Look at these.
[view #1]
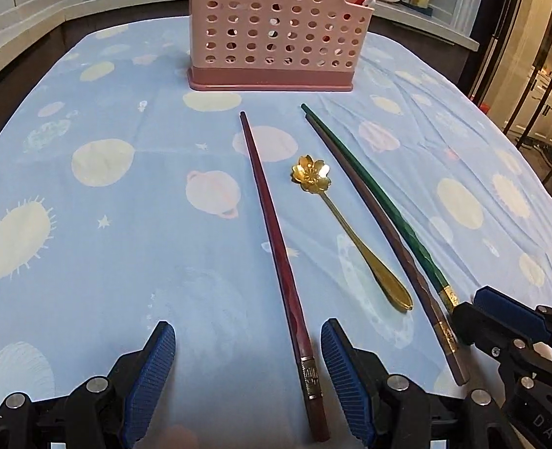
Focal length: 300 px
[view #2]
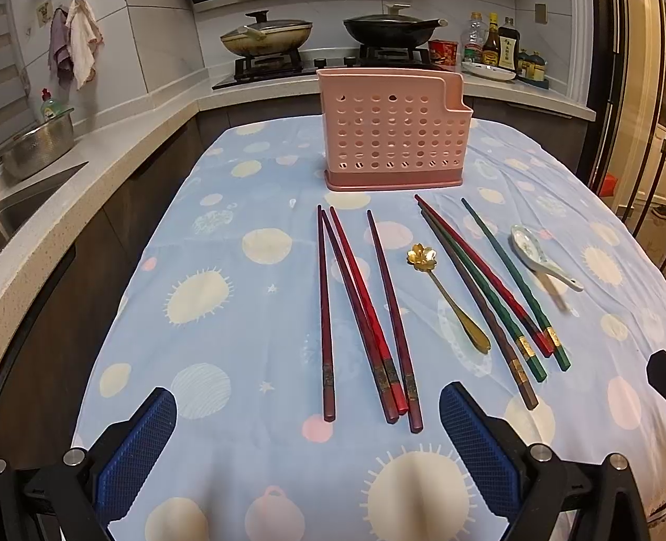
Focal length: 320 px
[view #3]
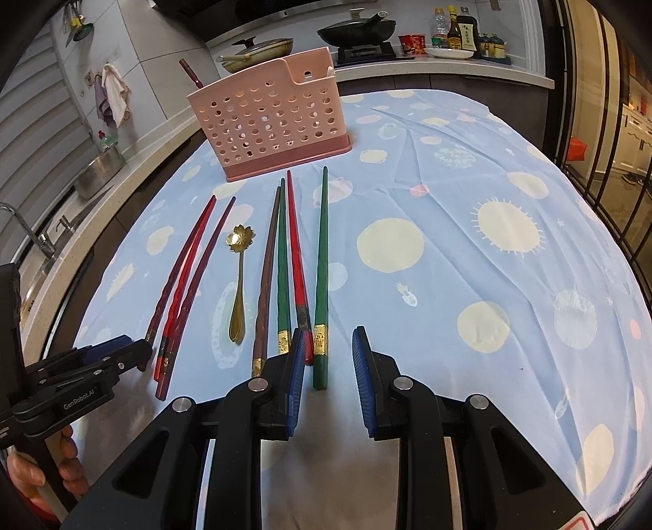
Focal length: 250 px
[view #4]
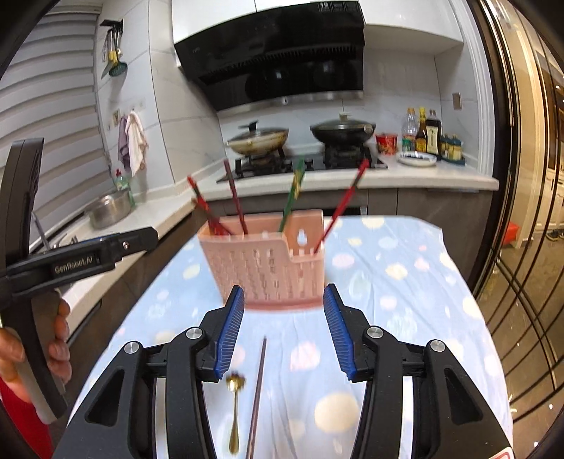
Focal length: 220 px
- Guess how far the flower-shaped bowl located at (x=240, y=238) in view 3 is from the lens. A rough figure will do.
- It's roughly 223 mm from the lens.
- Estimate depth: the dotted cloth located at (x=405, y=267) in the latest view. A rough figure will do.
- I'd say 390 mm.
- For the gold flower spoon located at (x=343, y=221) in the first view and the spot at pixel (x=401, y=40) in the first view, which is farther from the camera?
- The spot at pixel (x=401, y=40) in the first view.
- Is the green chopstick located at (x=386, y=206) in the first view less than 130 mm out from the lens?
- No
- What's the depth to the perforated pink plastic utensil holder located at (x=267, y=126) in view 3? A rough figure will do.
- Around 271 mm.
